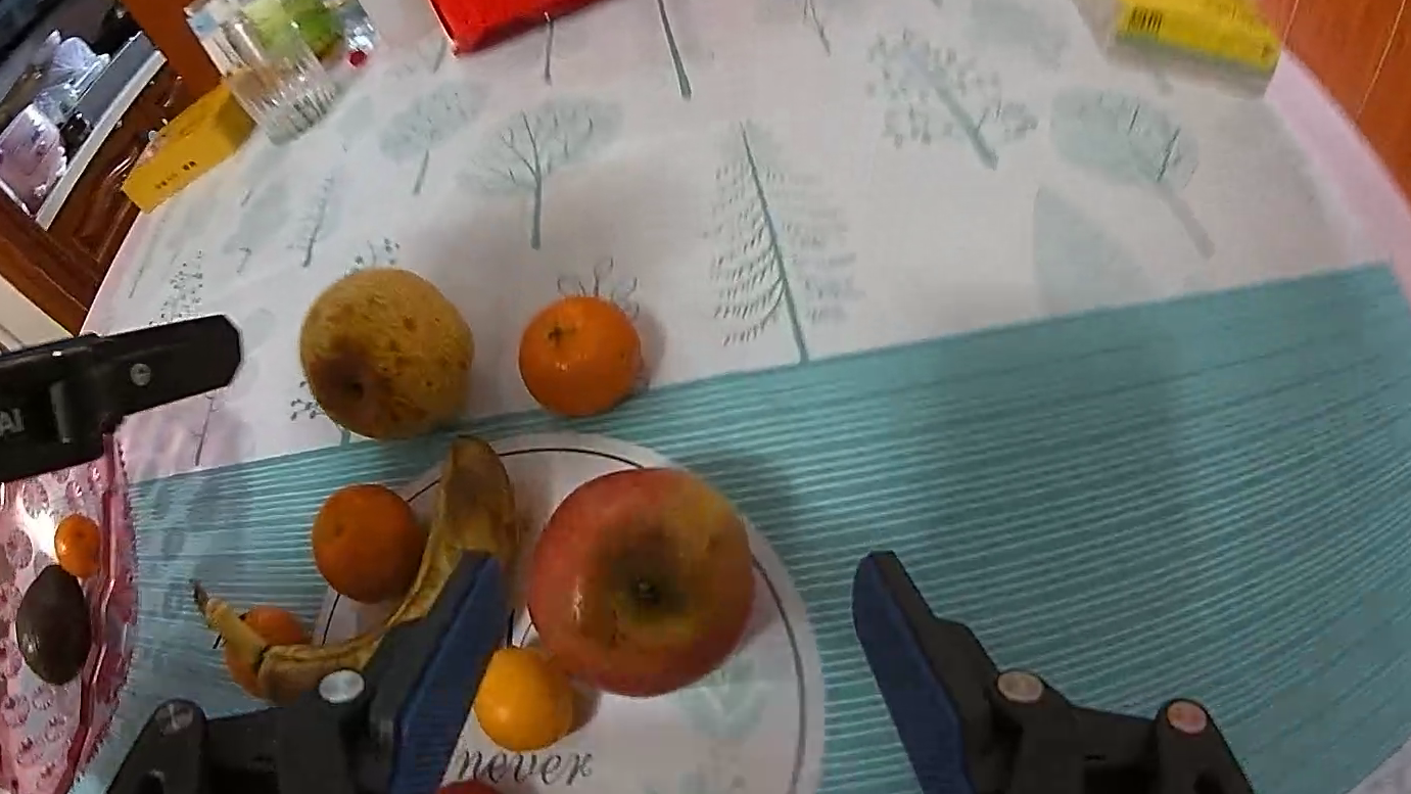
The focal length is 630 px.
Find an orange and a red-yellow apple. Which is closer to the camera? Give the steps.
Orange: pixel (582, 349), depth: about 21.3 cm
Red-yellow apple: pixel (639, 579), depth: about 15.1 cm
Comparison: 15.1 < 21.3
Closer to the camera: red-yellow apple
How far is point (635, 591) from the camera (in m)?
0.151
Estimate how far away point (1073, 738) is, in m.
0.060
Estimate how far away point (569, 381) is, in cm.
21.5
